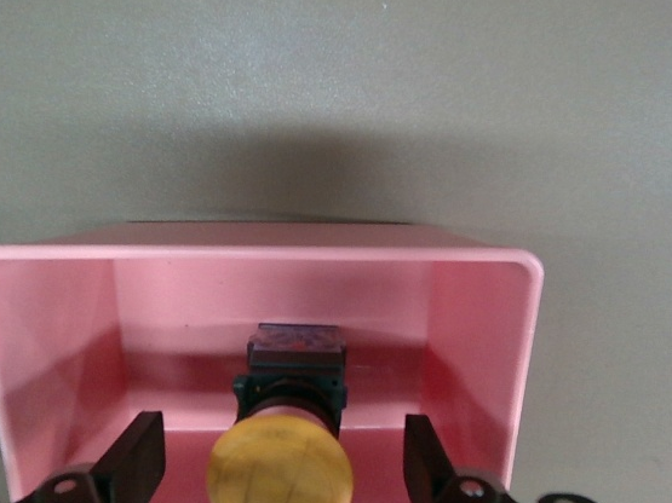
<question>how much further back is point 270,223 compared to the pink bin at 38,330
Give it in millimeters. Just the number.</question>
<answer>52</answer>
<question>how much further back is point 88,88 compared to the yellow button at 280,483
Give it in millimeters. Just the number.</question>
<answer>49</answer>
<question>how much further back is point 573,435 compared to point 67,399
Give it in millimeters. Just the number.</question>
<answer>75</answer>
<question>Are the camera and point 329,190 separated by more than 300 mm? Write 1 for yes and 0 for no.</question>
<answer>0</answer>
